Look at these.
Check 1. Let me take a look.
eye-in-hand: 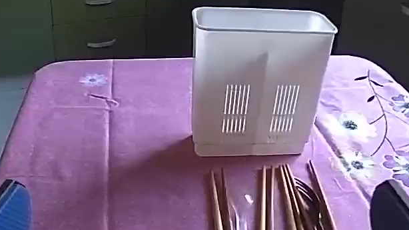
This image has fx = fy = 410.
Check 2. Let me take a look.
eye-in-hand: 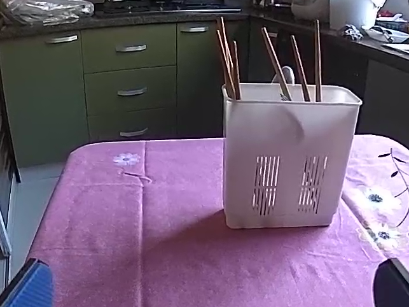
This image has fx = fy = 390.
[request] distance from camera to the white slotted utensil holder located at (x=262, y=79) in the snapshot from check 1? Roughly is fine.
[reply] around 16 inches
